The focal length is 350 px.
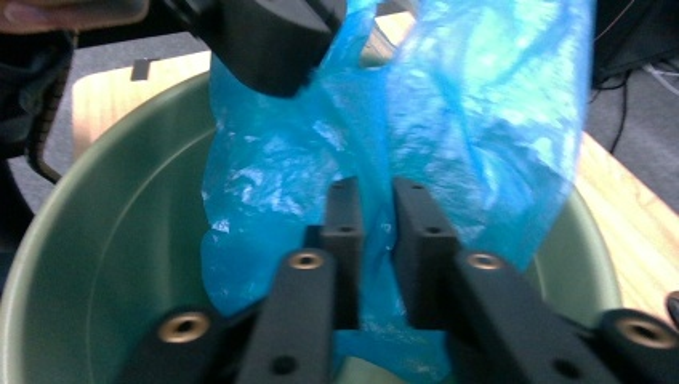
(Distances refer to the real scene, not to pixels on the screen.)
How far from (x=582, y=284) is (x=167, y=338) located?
0.461 ft

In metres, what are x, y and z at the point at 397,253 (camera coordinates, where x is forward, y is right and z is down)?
(0.091, 0.016, 0.016)

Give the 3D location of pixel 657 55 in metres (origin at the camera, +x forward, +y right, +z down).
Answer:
(1.479, 1.359, -0.583)

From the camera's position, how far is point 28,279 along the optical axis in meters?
0.12

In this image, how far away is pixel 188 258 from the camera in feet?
0.70

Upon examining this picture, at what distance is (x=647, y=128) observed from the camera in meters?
1.34

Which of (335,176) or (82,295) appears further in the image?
(82,295)

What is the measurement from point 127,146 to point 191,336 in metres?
0.13

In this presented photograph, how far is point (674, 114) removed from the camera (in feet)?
4.56

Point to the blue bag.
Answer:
(479, 104)

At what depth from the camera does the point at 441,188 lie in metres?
0.12

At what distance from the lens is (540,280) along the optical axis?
0.14 m

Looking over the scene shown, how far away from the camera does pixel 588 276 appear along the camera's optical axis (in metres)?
0.13

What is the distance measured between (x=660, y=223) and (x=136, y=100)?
63.8 centimetres

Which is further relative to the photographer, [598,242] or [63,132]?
[63,132]

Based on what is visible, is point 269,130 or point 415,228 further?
point 269,130

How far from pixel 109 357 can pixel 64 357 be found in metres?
0.02

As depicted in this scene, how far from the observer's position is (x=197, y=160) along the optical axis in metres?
0.20
